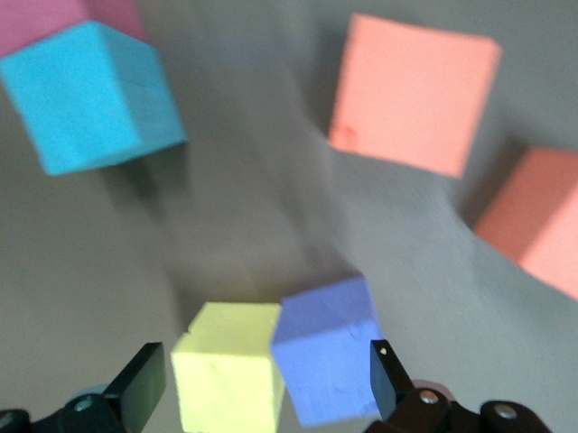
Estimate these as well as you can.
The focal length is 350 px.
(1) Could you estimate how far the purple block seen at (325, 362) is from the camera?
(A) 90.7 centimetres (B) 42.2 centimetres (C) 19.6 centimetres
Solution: (C)
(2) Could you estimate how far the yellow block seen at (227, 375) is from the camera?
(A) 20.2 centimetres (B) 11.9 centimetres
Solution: (A)
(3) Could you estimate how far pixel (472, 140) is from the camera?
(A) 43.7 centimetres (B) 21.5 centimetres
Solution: (B)
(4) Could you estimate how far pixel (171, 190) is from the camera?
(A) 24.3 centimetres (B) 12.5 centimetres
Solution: (A)
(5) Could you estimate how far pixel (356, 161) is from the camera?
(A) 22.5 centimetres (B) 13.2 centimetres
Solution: (A)
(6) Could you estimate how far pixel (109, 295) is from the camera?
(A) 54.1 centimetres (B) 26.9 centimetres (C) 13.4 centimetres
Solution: (B)
